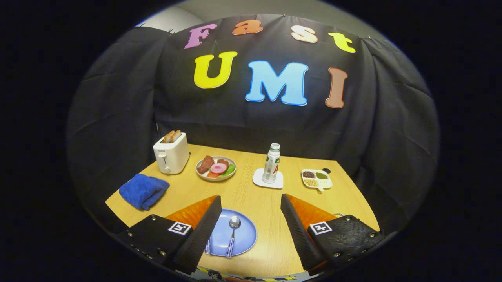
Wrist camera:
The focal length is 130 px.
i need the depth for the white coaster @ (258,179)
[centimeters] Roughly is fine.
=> Approx. 57 cm.
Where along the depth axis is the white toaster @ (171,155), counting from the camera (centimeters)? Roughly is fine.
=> Approx. 49 cm.
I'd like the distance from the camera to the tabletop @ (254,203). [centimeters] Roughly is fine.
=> Approx. 43 cm.
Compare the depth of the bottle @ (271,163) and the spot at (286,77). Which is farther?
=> The spot at (286,77).
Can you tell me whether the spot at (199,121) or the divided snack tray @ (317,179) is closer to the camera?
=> The divided snack tray @ (317,179).
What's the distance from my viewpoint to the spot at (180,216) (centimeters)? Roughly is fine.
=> Approx. 8 cm.
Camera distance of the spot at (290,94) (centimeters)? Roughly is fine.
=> Approx. 65 cm.
